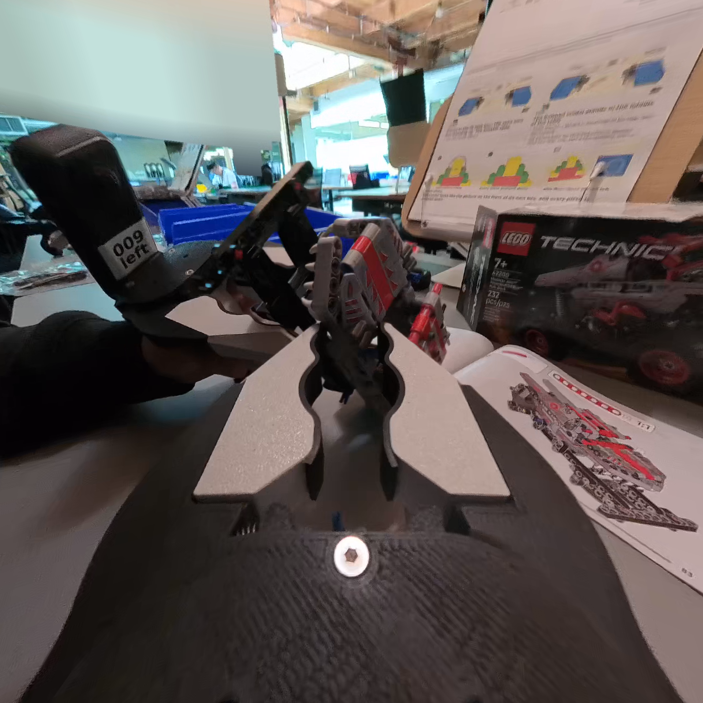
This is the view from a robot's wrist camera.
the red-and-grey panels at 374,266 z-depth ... 14.0 cm
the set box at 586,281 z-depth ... 26.6 cm
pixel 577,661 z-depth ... 4.0 cm
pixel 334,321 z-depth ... 12.7 cm
